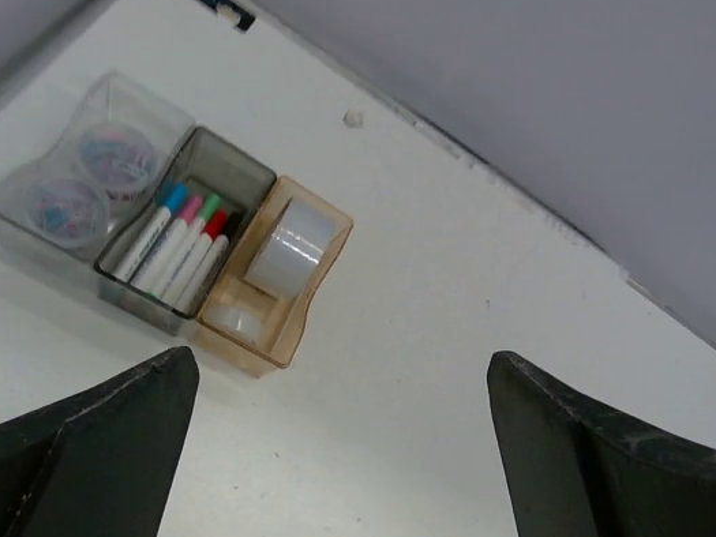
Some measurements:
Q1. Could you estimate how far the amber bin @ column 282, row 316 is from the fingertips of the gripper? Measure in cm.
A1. Roughly 34.8 cm.

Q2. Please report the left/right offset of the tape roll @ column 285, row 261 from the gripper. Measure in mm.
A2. 55 mm left or so.

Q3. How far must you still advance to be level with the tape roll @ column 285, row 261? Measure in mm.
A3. It's 216 mm.

